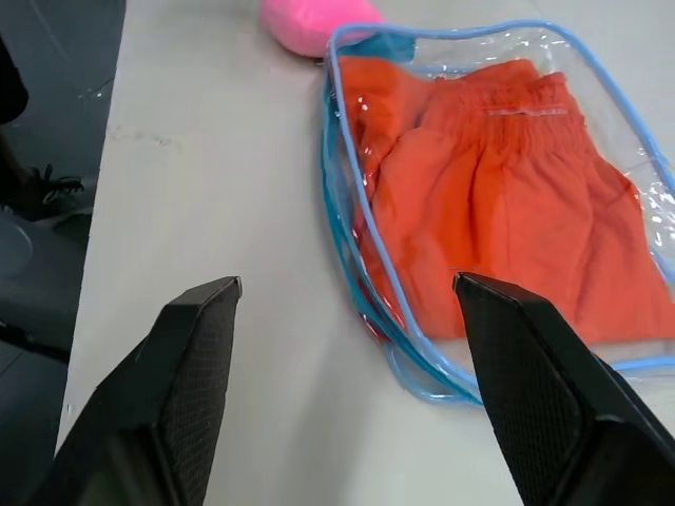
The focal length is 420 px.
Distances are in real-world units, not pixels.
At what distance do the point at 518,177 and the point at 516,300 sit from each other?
0.190 metres

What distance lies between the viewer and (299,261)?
0.216 metres

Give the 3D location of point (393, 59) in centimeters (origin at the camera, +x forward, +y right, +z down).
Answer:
(28.9, 4.4, -13.5)

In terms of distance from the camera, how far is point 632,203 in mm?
243

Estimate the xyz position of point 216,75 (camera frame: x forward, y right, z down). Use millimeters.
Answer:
(285, -79, -123)

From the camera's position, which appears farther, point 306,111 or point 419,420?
point 306,111

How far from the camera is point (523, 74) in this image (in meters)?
0.289

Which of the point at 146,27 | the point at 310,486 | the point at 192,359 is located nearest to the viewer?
the point at 192,359

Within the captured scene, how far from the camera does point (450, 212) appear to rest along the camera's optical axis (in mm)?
223

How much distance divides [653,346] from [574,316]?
5.5 cm

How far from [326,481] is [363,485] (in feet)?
0.050

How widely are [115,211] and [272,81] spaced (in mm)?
137

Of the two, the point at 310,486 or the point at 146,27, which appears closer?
the point at 310,486

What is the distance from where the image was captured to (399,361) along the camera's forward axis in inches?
7.50

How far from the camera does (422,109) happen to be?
265 millimetres

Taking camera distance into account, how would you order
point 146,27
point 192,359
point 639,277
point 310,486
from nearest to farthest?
point 192,359 → point 310,486 → point 639,277 → point 146,27

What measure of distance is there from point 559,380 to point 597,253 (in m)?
0.202

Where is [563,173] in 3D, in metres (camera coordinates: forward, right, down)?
(0.245, 0.138, -0.047)

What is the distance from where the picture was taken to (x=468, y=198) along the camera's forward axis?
23.1 cm

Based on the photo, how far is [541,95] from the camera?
0.909 feet

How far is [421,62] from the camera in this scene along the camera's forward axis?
308 millimetres

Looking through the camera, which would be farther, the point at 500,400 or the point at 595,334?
the point at 595,334
